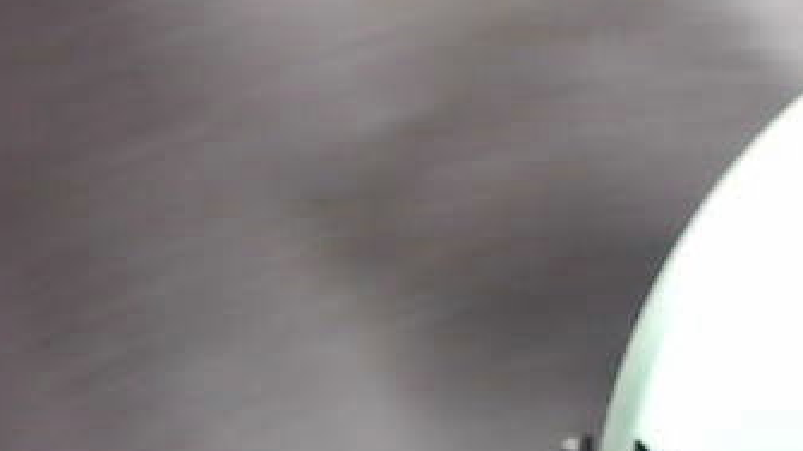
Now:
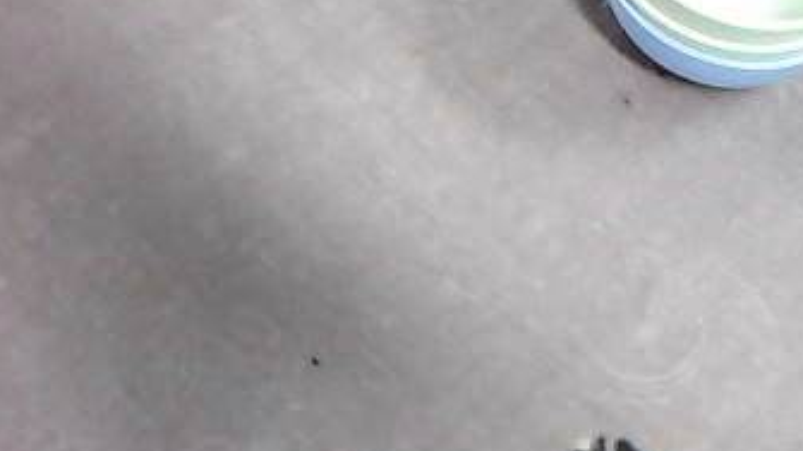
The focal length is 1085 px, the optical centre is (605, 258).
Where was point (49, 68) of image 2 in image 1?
out of view
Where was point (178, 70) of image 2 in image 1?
out of view
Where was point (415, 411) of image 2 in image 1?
out of view
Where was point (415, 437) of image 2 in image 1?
out of view
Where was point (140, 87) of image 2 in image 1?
out of view
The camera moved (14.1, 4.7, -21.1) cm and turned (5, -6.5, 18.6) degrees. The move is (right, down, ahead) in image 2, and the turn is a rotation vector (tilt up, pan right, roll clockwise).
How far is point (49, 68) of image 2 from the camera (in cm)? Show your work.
Match in image 1: out of view, so can't triangulate
Estimated depth ≈ 50.9 cm
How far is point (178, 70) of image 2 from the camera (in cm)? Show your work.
Match in image 1: out of view, so can't triangulate
Estimated depth ≈ 51.7 cm
